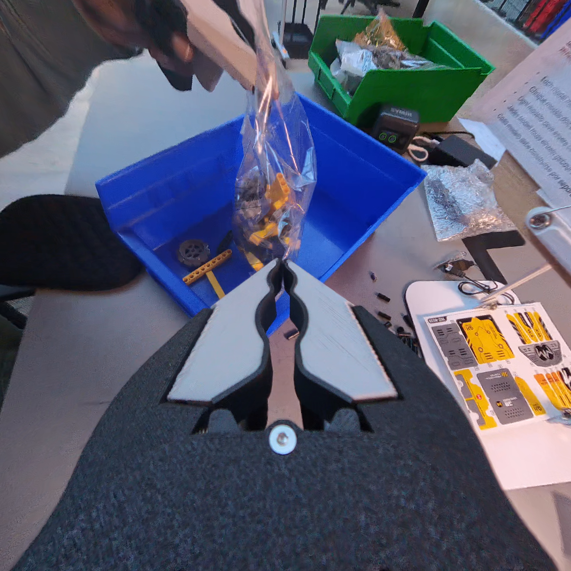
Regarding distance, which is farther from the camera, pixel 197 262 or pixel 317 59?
pixel 317 59

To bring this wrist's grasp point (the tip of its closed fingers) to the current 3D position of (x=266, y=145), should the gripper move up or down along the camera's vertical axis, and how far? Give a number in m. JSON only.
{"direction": "up", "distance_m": 0.073}

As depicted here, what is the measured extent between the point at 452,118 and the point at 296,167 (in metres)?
0.624

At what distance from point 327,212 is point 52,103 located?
336 mm

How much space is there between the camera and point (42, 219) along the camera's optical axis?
290mm

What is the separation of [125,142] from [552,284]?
2.314 ft

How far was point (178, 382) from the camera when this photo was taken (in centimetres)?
6.7

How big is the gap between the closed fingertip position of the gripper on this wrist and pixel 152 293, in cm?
20.7

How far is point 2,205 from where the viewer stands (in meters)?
1.087

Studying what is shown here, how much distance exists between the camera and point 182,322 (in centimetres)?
27.3

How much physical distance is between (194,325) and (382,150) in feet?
1.037

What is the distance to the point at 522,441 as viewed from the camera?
25.3 centimetres

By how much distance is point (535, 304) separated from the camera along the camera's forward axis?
13.23 inches

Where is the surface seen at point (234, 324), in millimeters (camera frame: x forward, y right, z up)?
(87, -18, -14)

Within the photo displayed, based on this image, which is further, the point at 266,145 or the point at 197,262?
the point at 197,262

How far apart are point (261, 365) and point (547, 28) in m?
5.530

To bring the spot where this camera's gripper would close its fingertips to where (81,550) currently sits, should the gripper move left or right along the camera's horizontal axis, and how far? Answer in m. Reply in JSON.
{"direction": "left", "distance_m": 0.032}

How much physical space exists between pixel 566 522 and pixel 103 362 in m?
0.477

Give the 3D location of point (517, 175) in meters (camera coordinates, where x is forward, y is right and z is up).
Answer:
(0.194, 0.188, 0.090)

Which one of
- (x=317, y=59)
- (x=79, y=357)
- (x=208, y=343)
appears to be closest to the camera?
(x=208, y=343)

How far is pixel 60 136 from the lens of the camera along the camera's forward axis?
1332mm

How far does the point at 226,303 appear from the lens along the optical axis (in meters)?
0.098

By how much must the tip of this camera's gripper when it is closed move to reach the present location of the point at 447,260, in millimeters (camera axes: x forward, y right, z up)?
(206, 242, 22)

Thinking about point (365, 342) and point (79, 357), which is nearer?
point (365, 342)

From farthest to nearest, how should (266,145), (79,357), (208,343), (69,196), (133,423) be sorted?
(69,196), (79,357), (266,145), (208,343), (133,423)

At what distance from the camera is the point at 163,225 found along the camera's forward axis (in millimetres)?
295

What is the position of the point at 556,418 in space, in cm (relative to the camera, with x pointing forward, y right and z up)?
(25.7, 29.0, -14.3)
